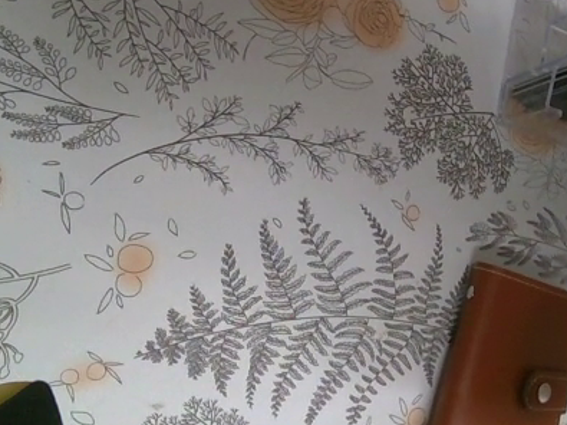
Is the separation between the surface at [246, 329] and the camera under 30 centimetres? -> Yep.
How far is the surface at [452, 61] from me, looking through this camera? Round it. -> 26 centimetres.
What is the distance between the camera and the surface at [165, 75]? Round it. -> 21 centimetres.
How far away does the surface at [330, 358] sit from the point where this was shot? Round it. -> 25 centimetres.
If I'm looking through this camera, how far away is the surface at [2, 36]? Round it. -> 19 centimetres.
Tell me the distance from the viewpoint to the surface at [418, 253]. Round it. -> 26 centimetres.
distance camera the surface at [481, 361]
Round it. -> 26 centimetres.
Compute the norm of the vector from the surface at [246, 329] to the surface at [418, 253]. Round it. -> 9 centimetres.
